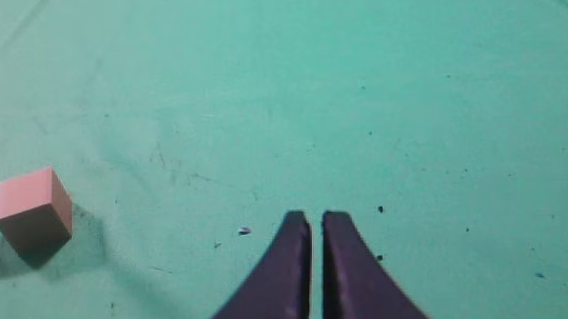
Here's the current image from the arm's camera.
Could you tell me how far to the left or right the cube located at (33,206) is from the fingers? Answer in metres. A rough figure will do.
0.15 to the left
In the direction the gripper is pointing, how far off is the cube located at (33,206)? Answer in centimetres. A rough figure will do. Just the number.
14
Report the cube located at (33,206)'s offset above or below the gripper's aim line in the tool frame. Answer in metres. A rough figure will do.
0.09 down
